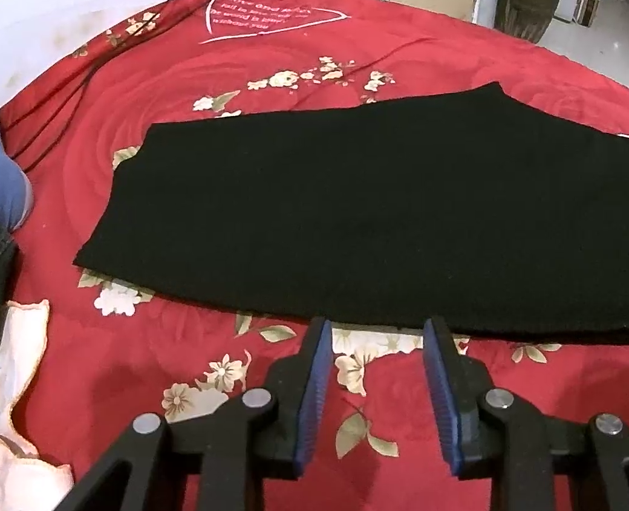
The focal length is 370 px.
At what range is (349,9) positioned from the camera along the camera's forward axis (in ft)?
1.589

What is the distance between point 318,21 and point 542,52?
1.022 ft

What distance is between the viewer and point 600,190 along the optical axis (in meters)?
0.219

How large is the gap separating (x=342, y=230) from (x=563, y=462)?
185mm

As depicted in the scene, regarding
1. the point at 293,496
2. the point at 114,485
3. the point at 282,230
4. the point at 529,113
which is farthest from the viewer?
the point at 529,113

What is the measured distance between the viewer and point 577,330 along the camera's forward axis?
17.2cm

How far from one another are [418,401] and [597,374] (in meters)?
0.111

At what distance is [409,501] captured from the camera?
0.148 m

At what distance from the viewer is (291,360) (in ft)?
0.327

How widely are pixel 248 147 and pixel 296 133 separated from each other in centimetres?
3.9

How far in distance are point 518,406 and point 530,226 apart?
18.2 centimetres

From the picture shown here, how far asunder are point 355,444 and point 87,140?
1.178 ft

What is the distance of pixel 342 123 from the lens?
281mm

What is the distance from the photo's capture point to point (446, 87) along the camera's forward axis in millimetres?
311

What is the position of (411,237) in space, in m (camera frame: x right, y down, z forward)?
(0.059, -0.010, 0.220)

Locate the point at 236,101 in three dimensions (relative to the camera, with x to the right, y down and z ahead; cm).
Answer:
(-7.8, -14.4, 32.6)

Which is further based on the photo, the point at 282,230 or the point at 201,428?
the point at 282,230

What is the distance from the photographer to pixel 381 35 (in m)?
0.378

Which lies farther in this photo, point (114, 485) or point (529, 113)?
point (529, 113)

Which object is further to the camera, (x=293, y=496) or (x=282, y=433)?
(x=293, y=496)

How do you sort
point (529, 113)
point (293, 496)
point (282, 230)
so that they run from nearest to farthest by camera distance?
1. point (293, 496)
2. point (282, 230)
3. point (529, 113)

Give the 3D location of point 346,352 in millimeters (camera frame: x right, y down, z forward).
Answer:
(16, 52, 195)

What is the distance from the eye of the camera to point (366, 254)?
219 mm
